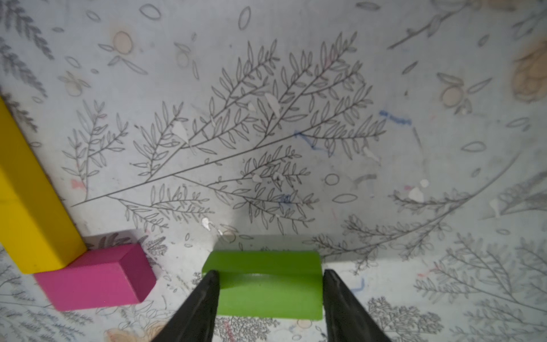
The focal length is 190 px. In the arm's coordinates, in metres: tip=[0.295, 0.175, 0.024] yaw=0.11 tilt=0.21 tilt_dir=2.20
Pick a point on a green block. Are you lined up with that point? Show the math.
Green block: pixel (266, 293)
Spot straight below the gripper: (272, 280)
Gap right in the image ≈ -0.004 m
Gap up in the image ≈ -0.007 m
Image right, in the arm's axes = (cos(yaw), sin(yaw)) = (cos(0.11), sin(0.11)) = (0.994, 0.110)
Image up, in the arm's axes = (-sin(yaw), cos(yaw)) = (-0.110, 0.994)
Move = gap right × image right + gap up × image up = -0.004 × (0.994, 0.110) + (-0.007) × (-0.110, 0.994) = (-0.003, -0.007) m
New position = tip + move = (0.295, 0.175) + (-0.003, -0.007) = (0.292, 0.168) m
Length of the move = √((-0.003)² + (-0.007)²) = 0.008 m
Lined up (within 0.02 m)? 0.008 < 0.02, so yes
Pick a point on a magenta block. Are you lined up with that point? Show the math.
Magenta block: pixel (94, 281)
Spot straight below the gripper: (272, 280)
Gap right in the image ≈ -0.100 m
Gap up in the image ≈ -0.010 m
Image right, in the arm's axes = (cos(yaw), sin(yaw)) = (cos(0.11), sin(0.11)) = (0.994, 0.110)
Image up, in the arm's axes = (-sin(yaw), cos(yaw)) = (-0.110, 0.994)
Move = gap right × image right + gap up × image up = -0.100 × (0.994, 0.110) + (-0.010) × (-0.110, 0.994) = (-0.098, -0.021) m
New position = tip + move = (0.295, 0.175) + (-0.098, -0.021) = (0.197, 0.154) m
Length of the move = √((-0.098)² + (-0.021)²) = 0.100 m
Lined up (within 0.02 m)? 0.100 ≥ 0.02, so no
